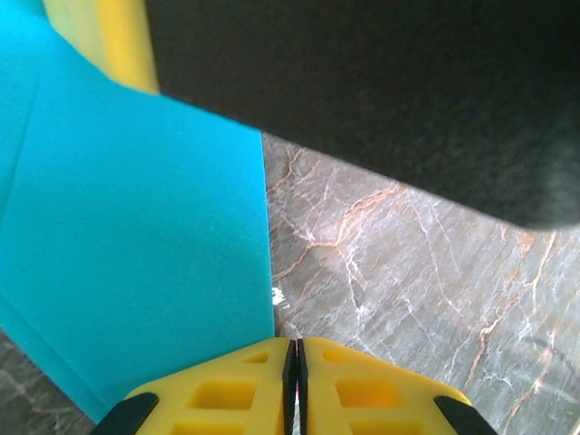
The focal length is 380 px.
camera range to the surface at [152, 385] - 7 cm
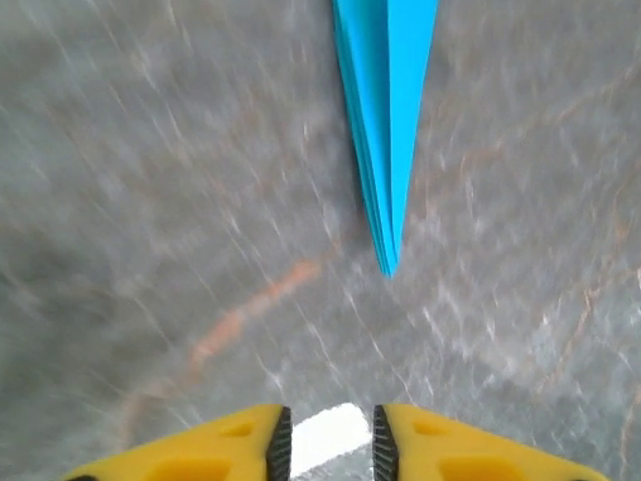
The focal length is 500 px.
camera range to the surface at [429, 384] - 20 cm
